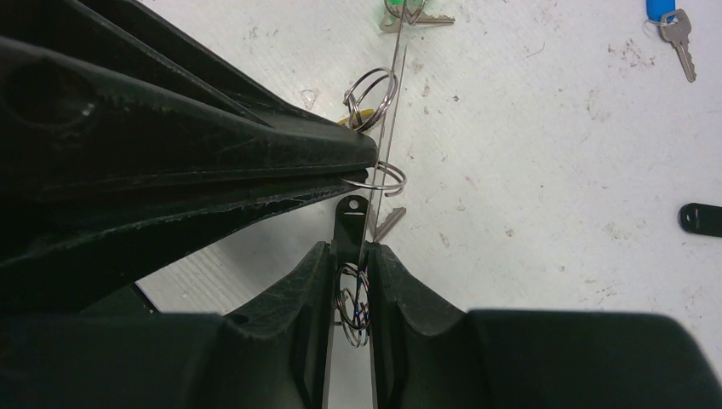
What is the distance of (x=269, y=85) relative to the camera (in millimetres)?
226

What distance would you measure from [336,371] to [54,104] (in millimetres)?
207

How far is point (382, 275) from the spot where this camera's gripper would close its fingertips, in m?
0.05

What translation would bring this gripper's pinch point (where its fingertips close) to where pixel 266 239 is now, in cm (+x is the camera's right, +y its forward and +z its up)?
(-5.1, 7.0, -0.2)

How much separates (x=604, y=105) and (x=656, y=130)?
4.3 cm

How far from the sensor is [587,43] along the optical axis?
0.843ft

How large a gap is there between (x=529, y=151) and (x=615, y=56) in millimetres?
99

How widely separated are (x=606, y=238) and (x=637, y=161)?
60mm

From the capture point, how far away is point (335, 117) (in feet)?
0.75

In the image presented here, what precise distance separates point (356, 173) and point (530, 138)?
183 millimetres

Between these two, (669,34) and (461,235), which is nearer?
(461,235)

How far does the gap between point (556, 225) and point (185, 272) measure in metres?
0.23

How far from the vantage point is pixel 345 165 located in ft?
0.33

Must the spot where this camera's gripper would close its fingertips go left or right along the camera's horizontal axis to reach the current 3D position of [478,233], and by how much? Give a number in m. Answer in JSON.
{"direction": "right", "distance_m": 0.080}

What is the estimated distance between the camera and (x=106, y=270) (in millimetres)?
63

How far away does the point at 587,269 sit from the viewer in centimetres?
24.4

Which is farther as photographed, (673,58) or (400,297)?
(673,58)

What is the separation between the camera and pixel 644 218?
0.25 meters

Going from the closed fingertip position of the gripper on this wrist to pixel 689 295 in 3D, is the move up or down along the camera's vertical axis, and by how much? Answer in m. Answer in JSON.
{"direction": "down", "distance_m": 0.045}

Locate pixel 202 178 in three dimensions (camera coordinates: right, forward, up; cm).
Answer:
(-2.9, 6.8, 0.5)

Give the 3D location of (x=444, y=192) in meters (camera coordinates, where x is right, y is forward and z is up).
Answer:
(0.055, 0.235, 0.008)

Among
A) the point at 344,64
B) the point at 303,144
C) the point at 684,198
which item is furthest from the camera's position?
the point at 684,198

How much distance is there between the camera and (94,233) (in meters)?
0.06

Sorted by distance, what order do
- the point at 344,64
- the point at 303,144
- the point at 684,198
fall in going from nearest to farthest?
the point at 303,144 → the point at 344,64 → the point at 684,198

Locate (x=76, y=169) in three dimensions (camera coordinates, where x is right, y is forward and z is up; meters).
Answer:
(-0.039, 0.050, 0.005)

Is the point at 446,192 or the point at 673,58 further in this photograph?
the point at 673,58

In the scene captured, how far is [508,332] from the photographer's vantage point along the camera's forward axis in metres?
0.03
